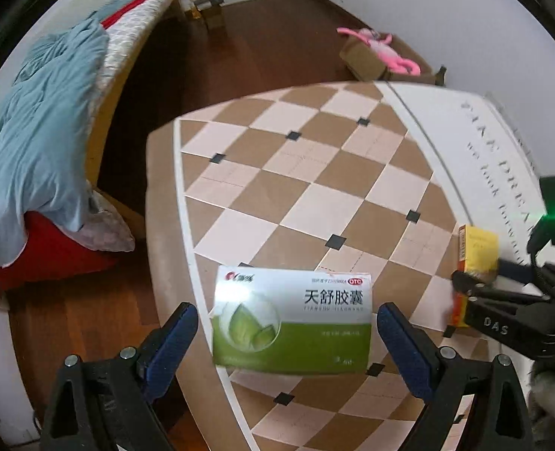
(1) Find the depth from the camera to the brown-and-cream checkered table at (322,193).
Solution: It's 8.3 inches away.
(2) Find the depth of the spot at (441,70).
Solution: It's 22.7 inches away.
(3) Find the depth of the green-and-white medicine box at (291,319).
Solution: It's 4.3 inches away.
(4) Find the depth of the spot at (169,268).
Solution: It's 7.9 inches away.
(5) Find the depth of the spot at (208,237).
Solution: It's 8.1 inches away.
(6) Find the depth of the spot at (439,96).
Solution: It's 9.6 inches away.
